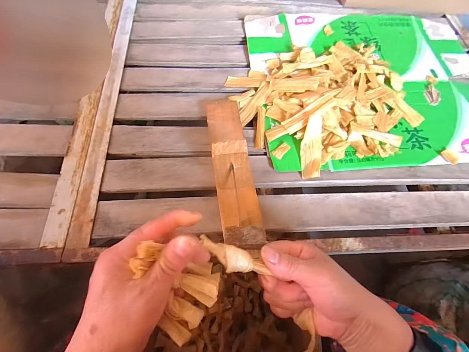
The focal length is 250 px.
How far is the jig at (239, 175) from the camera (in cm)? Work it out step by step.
Endpoints: (220, 100), (249, 249)
Actual size: about 22.2 cm
Apparent size = sqrt((249 - 220)^2 + (249 - 100)^2) = 152 px
Distance from the camera = focal length * actual size / apparent size = 250 * 22.2 / 152 = 36.5 cm
